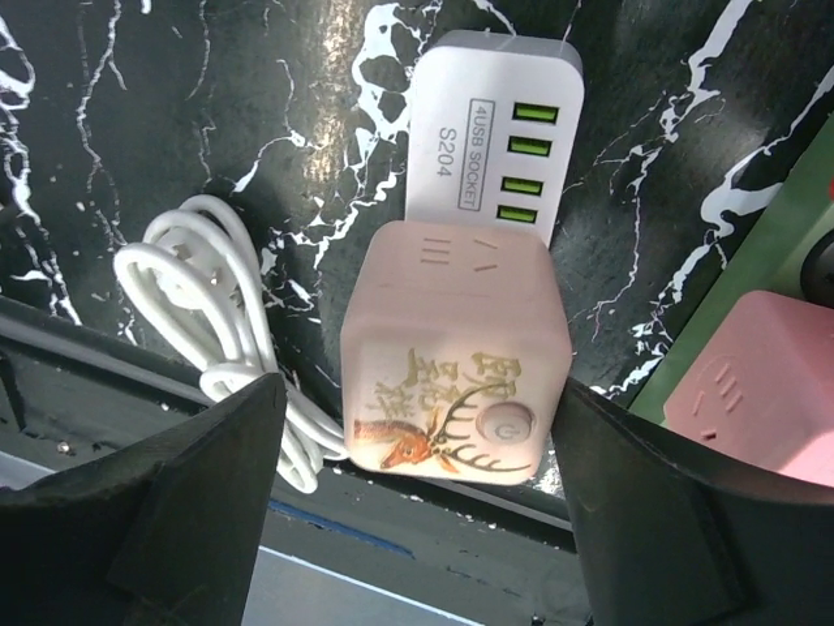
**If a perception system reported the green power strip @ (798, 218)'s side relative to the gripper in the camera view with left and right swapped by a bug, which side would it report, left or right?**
left

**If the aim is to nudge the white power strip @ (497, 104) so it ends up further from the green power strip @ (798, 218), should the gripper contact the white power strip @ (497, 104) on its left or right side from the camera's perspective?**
right

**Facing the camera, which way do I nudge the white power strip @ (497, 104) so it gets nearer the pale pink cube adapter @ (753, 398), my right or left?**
left

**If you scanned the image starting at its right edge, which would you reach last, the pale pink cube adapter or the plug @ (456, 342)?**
the plug

